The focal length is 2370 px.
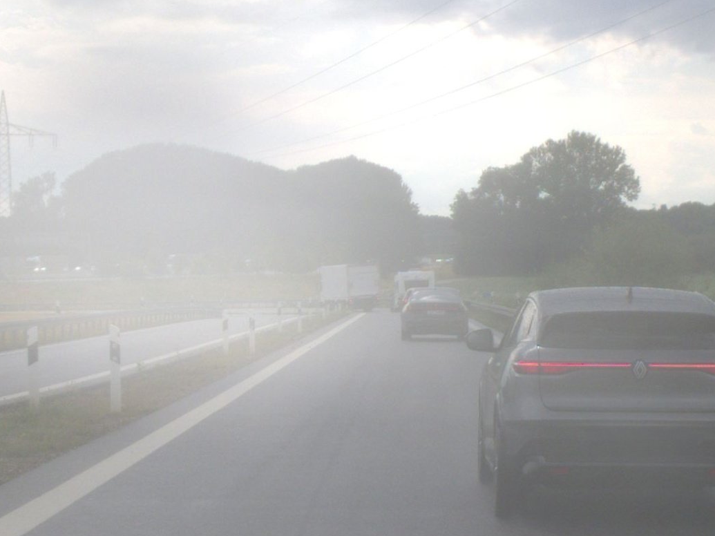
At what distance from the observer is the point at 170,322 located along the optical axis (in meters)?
29.1

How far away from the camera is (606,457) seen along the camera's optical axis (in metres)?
14.1

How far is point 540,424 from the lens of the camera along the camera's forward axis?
14112mm

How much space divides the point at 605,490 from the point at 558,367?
0.79 metres

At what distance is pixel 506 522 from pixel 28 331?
15560 millimetres

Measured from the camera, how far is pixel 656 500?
14005mm

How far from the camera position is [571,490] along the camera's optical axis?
14.0 m

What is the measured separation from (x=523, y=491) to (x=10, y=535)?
3096 mm

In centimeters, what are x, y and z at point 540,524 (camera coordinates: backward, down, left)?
(-1405, 152, -109)

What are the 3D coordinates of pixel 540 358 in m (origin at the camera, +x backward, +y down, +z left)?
(-13.95, 0.53, -1.08)

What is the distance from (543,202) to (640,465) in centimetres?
167

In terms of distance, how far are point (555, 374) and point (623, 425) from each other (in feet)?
1.68

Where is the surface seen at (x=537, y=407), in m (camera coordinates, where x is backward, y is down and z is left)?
(-14.09, 0.82, -1.08)

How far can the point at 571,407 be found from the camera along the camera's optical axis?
14.1 meters

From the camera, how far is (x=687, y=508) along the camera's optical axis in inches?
551

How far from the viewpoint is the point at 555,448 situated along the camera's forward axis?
46.2 ft

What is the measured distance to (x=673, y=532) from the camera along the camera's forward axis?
14.0 meters

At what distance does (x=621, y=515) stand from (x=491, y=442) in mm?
883
